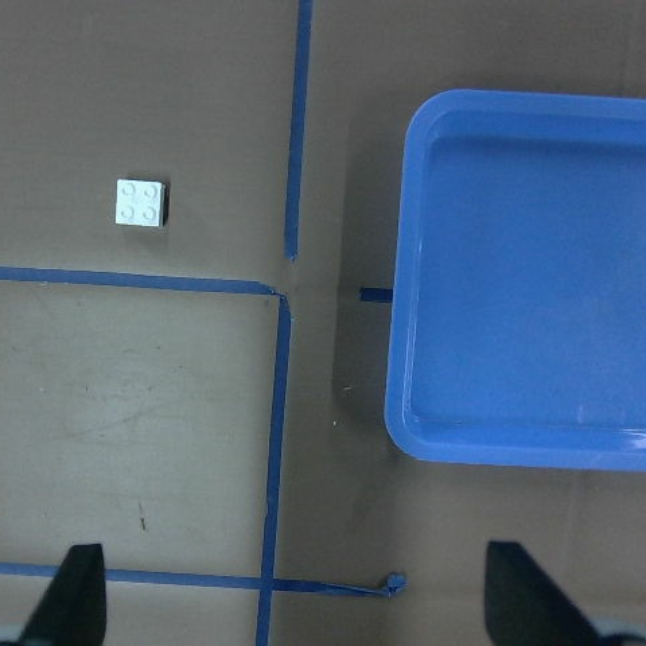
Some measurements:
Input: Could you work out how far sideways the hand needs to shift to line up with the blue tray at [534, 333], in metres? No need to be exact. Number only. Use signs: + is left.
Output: -0.20
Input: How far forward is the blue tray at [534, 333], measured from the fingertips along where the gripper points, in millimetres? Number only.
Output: 327
